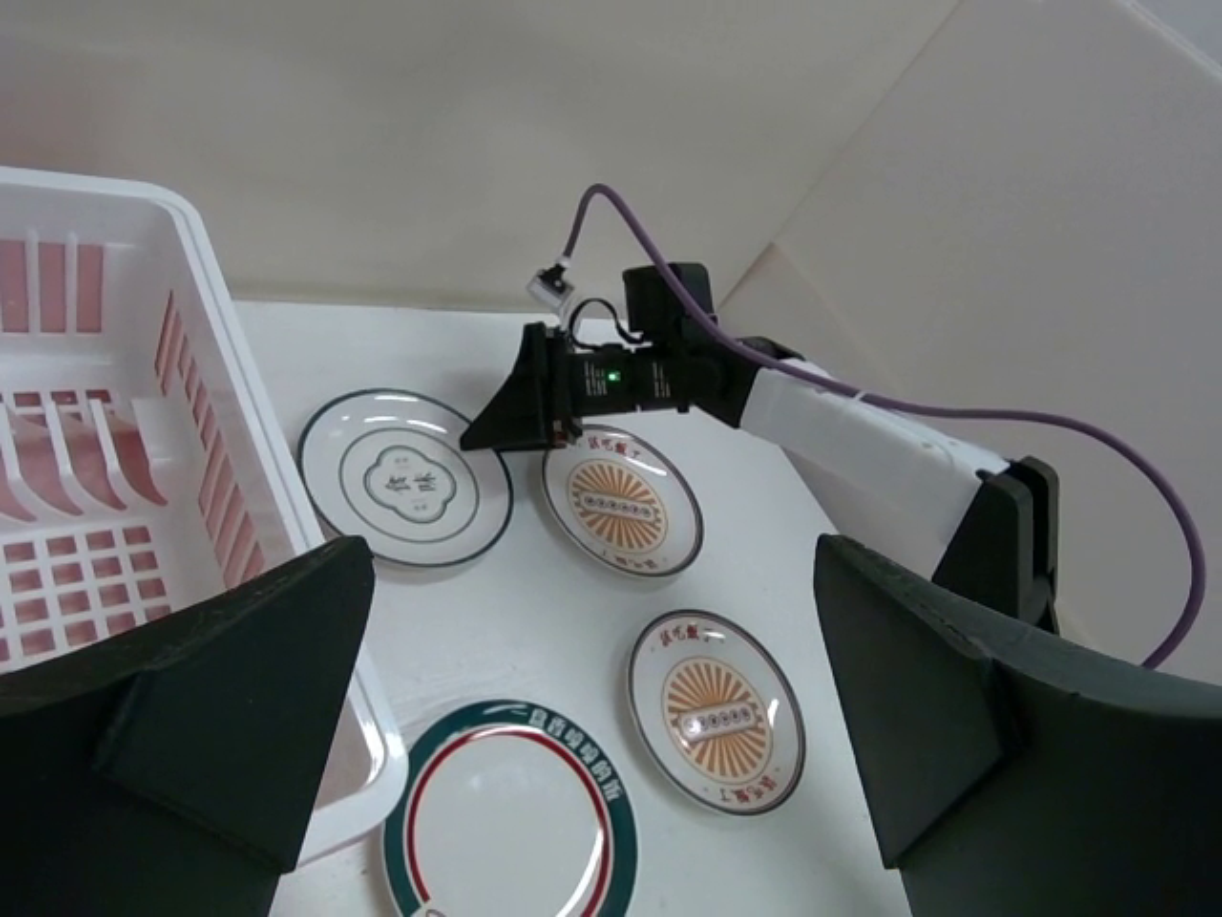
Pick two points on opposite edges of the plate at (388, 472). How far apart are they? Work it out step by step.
Real size ≈ 17.7 cm
Edge pixels: (312, 420), (499, 534)
Size in pixels = √((499 − 312)² + (534 − 420)²) = 219 px
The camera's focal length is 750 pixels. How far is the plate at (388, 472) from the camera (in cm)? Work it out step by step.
Depth = focal length × real size ÷ size in pixels = 750 × 17.7 ÷ 219 = 60.6 cm
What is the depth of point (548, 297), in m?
0.664
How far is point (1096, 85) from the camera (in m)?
0.691
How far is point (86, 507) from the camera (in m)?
0.454
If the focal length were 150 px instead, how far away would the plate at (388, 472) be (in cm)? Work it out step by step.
Depth = focal length × real size ÷ size in pixels = 150 × 17.7 ÷ 219 = 12.1 cm
